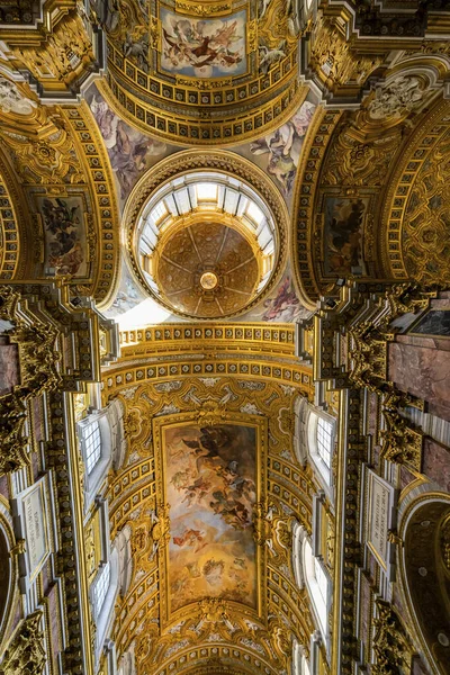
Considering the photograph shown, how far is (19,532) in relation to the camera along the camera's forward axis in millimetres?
8633

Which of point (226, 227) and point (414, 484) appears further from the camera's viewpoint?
point (226, 227)

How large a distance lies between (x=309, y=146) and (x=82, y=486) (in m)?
14.4

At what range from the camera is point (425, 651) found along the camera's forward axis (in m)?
8.24

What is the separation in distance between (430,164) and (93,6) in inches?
491

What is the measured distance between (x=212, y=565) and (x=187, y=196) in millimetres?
19640

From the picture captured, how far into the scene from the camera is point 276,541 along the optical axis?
1827 centimetres

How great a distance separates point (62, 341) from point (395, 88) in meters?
12.3

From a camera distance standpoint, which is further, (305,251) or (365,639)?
(305,251)

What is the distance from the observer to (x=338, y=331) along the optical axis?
1120cm

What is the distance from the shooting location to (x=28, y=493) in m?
9.05

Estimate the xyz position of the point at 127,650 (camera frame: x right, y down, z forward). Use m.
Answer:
(-4.69, 15.09, 17.38)

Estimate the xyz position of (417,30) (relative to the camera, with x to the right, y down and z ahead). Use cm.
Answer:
(446, -708, 834)

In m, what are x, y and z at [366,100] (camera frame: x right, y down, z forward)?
(4.33, -7.26, 11.05)

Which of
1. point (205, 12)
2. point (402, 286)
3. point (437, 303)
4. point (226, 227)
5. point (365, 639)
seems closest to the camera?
point (437, 303)

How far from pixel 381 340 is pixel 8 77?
1216 cm

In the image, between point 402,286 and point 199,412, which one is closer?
point 402,286

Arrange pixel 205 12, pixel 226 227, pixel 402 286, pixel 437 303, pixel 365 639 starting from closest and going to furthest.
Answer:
pixel 437 303
pixel 402 286
pixel 365 639
pixel 205 12
pixel 226 227

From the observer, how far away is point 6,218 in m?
14.1

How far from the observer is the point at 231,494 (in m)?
19.1

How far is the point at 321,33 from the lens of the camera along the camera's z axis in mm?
9578

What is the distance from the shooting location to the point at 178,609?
20.1m

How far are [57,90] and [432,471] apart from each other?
1364 cm
